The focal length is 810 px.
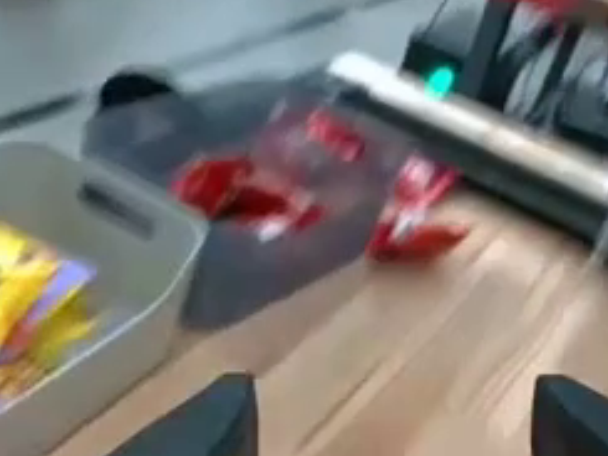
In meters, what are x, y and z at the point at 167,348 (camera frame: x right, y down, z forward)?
(-0.075, 0.067, 0.442)

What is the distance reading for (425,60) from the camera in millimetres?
2279

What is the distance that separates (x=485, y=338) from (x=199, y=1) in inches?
131.95

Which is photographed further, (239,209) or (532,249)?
(532,249)

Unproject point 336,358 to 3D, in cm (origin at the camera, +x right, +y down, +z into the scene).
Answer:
(2.0, 8.0, 48.9)

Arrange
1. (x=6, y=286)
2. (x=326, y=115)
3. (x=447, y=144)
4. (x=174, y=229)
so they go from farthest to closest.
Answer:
1. (x=447, y=144)
2. (x=326, y=115)
3. (x=174, y=229)
4. (x=6, y=286)

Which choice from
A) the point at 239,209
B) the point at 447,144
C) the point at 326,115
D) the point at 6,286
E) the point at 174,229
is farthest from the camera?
the point at 447,144

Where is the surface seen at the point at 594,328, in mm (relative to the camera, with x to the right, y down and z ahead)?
(212, 74, 577)

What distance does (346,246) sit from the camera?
56.1 cm

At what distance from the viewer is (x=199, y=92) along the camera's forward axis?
60.0 cm

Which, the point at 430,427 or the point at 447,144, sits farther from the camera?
the point at 447,144

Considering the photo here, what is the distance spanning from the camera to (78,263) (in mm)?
436

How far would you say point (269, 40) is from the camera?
3.438m

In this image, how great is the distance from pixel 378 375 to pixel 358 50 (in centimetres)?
320.9

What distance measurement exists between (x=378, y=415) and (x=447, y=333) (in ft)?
0.334

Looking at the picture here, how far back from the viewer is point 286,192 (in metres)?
0.617

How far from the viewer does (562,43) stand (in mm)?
2739

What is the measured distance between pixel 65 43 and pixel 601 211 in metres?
2.614

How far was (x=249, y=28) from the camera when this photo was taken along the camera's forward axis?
351.4 centimetres

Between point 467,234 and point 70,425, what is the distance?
0.330m

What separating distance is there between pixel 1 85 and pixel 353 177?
2238 mm

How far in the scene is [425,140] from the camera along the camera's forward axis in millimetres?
764
